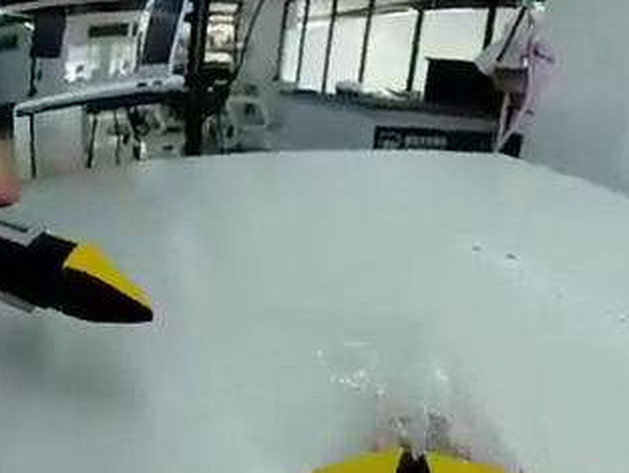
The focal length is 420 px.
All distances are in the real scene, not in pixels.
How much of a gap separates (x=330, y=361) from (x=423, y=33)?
14.209 ft

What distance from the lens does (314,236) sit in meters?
0.40

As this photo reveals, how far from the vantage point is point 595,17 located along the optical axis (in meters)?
1.84

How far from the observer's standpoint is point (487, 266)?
0.36 m

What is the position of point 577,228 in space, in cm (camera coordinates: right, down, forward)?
(35.1, -1.4, 49.3)

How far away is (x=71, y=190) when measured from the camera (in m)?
0.51

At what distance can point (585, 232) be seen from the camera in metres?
0.48

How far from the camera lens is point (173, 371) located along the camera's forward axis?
0.21m

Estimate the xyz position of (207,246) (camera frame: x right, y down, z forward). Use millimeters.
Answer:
(-93, 8, 361)

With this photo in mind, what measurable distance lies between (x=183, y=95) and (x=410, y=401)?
0.60 metres

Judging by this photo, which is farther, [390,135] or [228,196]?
[390,135]

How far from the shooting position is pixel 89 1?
174.06 inches

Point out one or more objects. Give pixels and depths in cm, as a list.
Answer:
- bag [392, 383]: 20.9 cm

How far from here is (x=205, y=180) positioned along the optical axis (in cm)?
56.5

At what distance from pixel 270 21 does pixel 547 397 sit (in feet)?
19.79

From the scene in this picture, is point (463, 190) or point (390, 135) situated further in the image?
point (390, 135)

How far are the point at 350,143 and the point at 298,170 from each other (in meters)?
1.72

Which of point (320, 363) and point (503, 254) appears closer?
point (320, 363)
